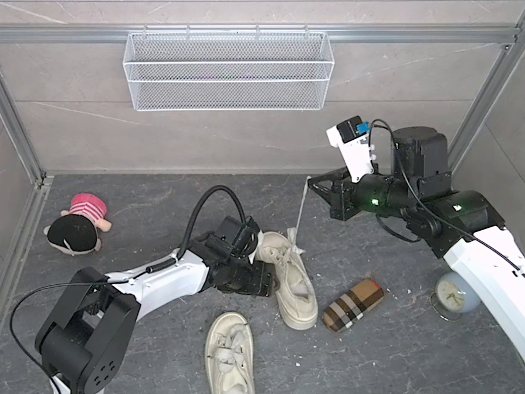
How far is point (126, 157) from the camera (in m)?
1.221
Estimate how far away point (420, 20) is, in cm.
92.9
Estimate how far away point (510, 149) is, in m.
1.015
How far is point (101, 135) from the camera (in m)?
1.172
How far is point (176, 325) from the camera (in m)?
0.940
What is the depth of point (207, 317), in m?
0.949
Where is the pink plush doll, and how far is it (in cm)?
(76, 229), 99.3 cm
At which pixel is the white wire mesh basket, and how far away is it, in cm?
(157, 78), 95.6 cm
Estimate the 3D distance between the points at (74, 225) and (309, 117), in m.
0.651
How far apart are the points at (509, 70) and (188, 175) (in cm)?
83.0
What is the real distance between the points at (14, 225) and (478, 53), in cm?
125.1
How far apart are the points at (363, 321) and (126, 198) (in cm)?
68.5
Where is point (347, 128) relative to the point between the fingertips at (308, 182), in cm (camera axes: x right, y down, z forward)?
3.4, -7.1, -11.2
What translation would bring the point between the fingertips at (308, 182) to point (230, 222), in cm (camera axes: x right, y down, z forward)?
-13.5, 6.9, 2.0
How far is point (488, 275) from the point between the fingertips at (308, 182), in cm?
32.0
